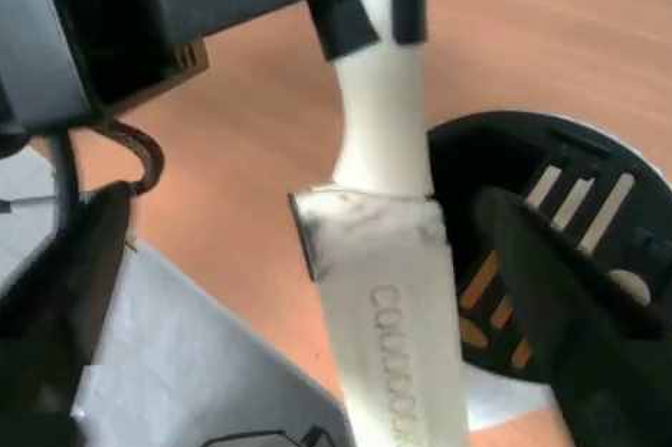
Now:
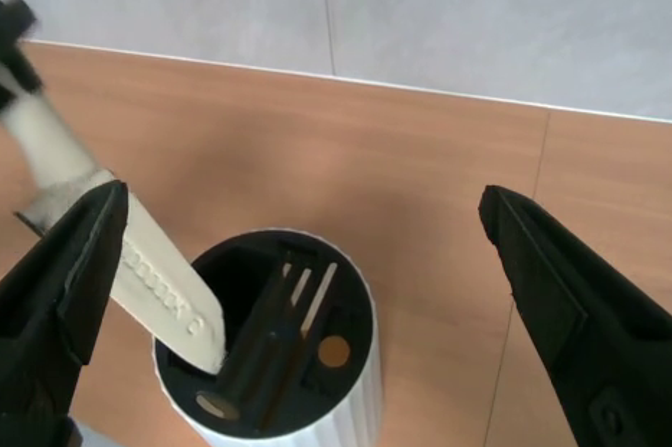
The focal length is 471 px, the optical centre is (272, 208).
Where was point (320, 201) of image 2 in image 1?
[502, 102]
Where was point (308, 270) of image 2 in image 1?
[587, 182]
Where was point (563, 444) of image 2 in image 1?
out of view
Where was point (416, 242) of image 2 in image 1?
hidden
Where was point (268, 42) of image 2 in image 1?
out of view
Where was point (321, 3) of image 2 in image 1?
out of view
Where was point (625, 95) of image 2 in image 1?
out of view
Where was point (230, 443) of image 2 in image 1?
[465, 372]
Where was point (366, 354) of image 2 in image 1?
out of view
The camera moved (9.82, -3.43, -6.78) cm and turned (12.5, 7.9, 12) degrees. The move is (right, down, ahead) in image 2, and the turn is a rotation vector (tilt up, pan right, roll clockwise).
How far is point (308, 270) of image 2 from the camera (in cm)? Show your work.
Match in image 1: (587, 182)
Lens distortion: small
Corrected for the turn = (587, 182) rotated by (-12.5, -7.9, -12) degrees = (499, 229)
Shift in x = 499 − 308 = 191 px
Pixels from centre = 499 − 272 = 227 px
Depth = (focal length × move right − pixels from centre × move ahead) / shift = (471 × 9.82 − 227 × (-6.78)) / 191 = (4625.22 − (-1539.06)) / 191 = 6164.28 / 191 = 32.3 cm
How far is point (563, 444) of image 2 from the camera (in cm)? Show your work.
Match in image 1: out of view, so can't triangulate
Depth by eye ≈ 40.4 cm
